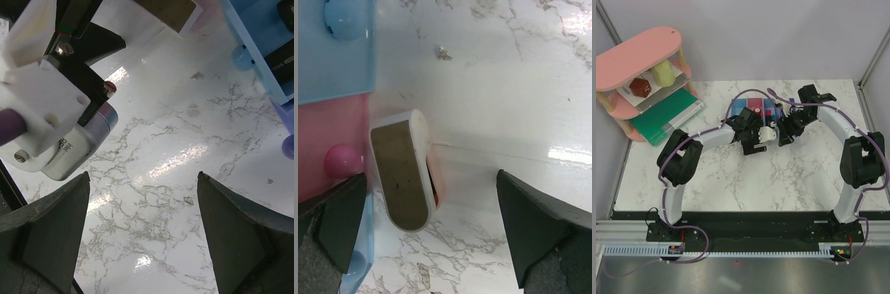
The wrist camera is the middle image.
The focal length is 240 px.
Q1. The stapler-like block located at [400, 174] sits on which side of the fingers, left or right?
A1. Left, no doubt.

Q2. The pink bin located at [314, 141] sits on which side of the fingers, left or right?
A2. Left, no doubt.

